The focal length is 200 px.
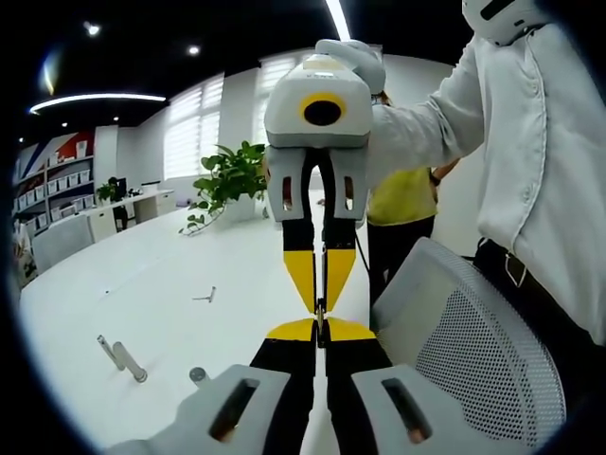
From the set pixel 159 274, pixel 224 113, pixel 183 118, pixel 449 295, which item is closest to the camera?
pixel 449 295

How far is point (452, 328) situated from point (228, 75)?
142.78 inches

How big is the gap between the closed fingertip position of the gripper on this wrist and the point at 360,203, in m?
0.089

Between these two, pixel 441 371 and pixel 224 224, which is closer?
pixel 441 371

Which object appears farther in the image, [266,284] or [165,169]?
[165,169]

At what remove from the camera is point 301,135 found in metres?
0.129

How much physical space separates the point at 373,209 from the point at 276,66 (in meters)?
2.604

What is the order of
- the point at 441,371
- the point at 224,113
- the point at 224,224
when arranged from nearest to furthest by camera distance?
1. the point at 441,371
2. the point at 224,224
3. the point at 224,113

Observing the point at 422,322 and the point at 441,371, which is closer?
the point at 441,371

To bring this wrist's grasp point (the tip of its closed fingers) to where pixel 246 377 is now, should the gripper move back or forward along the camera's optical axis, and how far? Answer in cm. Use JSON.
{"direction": "back", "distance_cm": 6.5}

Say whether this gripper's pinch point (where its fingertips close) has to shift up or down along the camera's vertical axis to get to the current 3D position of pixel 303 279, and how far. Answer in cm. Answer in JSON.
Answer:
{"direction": "up", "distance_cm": 2.5}

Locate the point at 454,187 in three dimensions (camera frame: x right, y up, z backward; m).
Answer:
(1.551, 0.494, -1.839)

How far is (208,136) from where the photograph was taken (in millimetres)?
2651

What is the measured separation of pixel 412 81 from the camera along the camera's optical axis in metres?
1.724

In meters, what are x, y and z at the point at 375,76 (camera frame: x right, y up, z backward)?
(0.040, 0.106, -0.103)

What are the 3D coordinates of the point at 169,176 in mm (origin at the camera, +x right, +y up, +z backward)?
(-2917, 1070, -3060)

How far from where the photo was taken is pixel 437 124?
0.245m

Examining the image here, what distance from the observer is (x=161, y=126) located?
2.818 metres

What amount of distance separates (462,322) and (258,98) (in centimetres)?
302.9

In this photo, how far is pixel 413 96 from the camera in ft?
5.874

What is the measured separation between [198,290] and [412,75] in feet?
9.250

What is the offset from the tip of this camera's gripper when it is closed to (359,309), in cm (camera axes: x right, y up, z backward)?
(7.1, -8.2, -21.9)

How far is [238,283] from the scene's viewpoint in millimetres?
397

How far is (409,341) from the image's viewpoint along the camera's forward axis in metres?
0.223

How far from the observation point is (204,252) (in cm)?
53.3

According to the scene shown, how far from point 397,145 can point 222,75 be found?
11.954ft

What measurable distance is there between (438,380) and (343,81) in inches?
10.74
